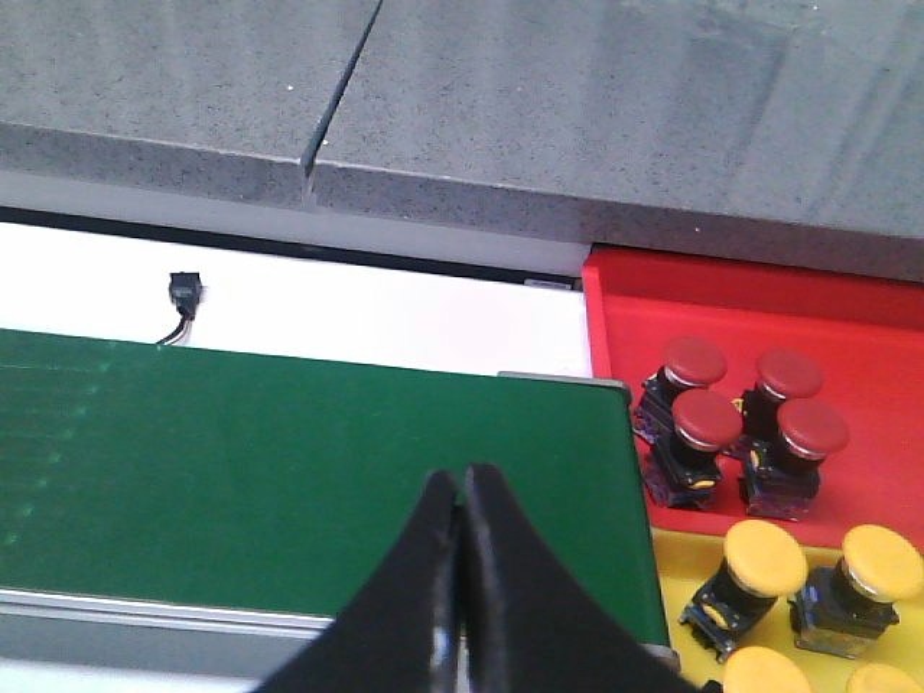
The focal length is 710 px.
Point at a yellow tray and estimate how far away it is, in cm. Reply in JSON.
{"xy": [687, 556], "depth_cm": 39.9}
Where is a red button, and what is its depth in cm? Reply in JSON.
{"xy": [708, 419], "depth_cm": 39.0}
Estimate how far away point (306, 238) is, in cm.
57.9
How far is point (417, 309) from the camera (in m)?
0.550
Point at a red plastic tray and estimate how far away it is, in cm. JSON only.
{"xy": [858, 325], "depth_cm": 57.8}
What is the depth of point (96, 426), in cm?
35.9
